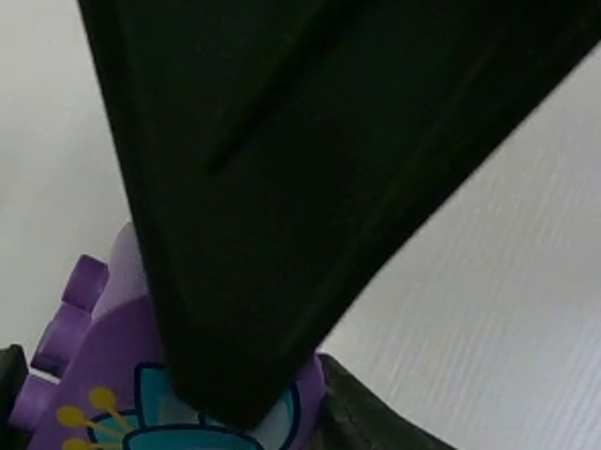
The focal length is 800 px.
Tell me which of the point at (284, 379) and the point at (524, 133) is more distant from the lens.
the point at (524, 133)
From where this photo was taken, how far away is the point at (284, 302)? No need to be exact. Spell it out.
four inches
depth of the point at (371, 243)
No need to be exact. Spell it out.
four inches
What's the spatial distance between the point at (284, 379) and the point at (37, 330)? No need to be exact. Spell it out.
eleven inches
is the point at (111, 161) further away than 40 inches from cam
no
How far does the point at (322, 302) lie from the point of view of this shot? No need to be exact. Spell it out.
four inches
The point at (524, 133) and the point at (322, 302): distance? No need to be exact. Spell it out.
thirteen inches
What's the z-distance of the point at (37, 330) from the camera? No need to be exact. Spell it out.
fourteen inches
